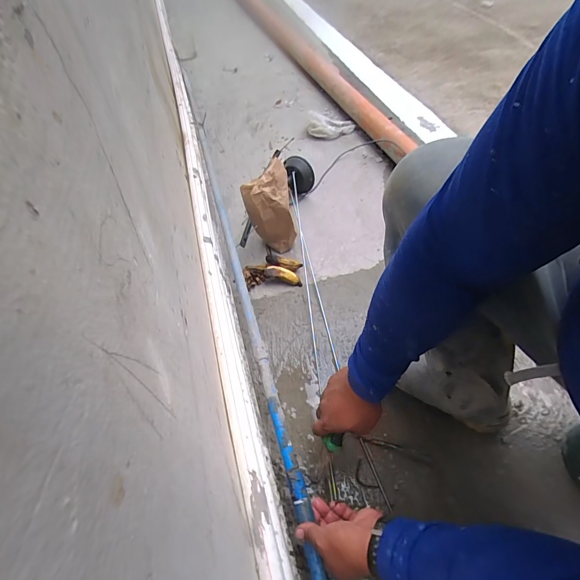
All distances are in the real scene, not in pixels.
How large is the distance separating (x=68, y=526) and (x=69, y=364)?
1.71 inches

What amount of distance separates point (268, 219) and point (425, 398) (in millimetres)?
542

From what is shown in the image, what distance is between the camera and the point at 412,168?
17.73 inches

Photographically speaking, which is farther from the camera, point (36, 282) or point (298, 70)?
point (298, 70)

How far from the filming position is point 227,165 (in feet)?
4.043

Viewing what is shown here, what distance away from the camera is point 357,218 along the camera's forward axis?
106.4 cm

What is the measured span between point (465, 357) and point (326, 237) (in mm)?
566

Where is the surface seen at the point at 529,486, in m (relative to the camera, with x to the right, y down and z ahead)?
(0.425, 0.349, 0.613)

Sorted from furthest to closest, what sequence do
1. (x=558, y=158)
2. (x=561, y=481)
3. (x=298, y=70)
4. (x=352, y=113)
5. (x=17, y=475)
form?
(x=298, y=70)
(x=352, y=113)
(x=561, y=481)
(x=558, y=158)
(x=17, y=475)

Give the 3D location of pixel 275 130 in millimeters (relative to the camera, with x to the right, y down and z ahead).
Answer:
(-58, -640, 1388)

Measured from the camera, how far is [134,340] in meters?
0.178

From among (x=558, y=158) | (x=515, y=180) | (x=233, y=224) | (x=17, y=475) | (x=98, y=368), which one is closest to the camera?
(x=17, y=475)

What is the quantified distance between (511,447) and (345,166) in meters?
0.960

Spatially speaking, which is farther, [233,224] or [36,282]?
[233,224]

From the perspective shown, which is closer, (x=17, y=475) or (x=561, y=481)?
(x=17, y=475)

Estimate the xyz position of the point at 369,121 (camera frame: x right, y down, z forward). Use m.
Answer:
(0.295, -0.625, 1.283)

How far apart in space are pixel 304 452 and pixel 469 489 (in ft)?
0.980

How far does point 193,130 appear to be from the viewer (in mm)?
1015

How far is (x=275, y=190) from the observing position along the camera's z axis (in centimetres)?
85.9

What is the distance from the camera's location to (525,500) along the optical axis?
0.600m

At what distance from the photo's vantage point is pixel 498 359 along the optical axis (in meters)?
0.550

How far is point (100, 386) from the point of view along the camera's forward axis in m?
0.123

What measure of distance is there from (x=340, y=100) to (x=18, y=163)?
4.882 feet
